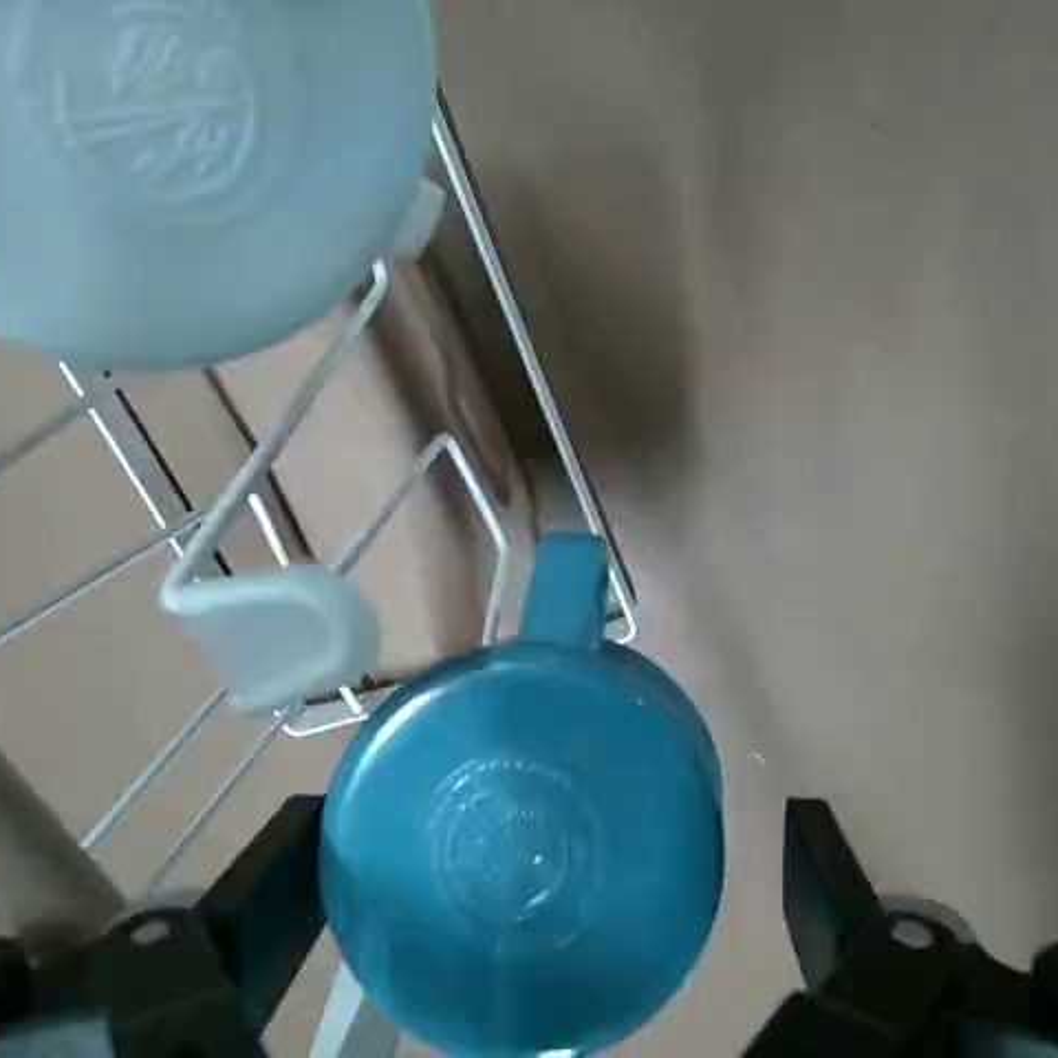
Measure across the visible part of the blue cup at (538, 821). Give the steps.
True size ≈ 6.0 cm
Edge pixels: (404, 690), (691, 970)
Size in pixels = √((691 − 404)² + (970 − 690)²) = 401 px
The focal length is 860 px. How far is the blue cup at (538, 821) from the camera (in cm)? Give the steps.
Distance = focal length × true size / size in pixels = 860 × 6.0 / 401 = 12.9 cm
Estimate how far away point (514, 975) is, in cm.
12.4
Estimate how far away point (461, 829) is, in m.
0.124
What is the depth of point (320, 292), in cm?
10.6
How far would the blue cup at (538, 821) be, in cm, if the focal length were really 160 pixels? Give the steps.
Distance = focal length × true size / size in pixels = 160 × 6.0 / 401 = 2.4 cm
